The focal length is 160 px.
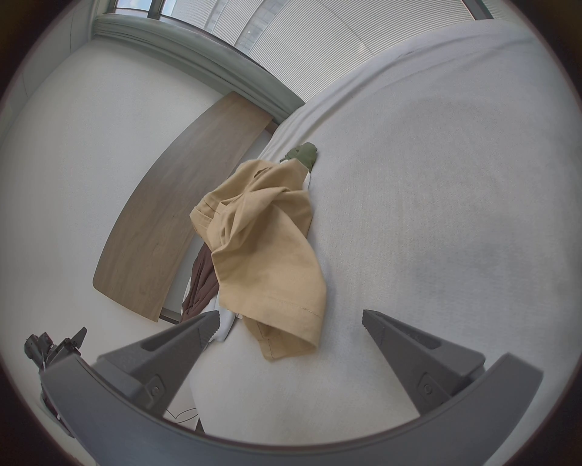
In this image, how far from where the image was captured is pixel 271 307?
4.61 inches

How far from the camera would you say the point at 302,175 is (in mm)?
221

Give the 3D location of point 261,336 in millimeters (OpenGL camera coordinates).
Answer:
(-29, -104, -140)

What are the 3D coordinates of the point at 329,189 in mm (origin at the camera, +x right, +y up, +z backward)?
(54, 60, -205)

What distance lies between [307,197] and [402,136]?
0.461 ft

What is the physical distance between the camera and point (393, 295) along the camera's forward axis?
92 mm

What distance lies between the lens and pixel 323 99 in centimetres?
52.5

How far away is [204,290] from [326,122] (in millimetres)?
488

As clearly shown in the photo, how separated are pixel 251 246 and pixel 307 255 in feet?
0.202

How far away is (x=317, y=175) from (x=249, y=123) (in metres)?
0.999

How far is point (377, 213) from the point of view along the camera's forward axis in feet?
0.432

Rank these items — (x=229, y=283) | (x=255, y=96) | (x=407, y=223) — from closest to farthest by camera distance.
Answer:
(x=407, y=223)
(x=229, y=283)
(x=255, y=96)

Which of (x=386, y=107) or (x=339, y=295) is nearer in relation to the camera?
(x=339, y=295)

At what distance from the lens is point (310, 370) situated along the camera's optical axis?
10.4 centimetres

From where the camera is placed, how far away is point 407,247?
9.8cm

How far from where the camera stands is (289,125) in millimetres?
747

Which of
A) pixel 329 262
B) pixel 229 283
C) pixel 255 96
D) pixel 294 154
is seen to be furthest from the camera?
pixel 255 96

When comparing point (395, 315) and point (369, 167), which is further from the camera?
point (369, 167)

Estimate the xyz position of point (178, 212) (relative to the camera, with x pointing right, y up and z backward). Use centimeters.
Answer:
(-55.7, 10.4, -67.5)

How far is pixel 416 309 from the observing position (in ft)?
0.249

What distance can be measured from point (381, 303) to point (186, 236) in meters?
0.828

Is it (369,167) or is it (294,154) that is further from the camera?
(294,154)

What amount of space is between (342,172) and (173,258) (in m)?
0.798
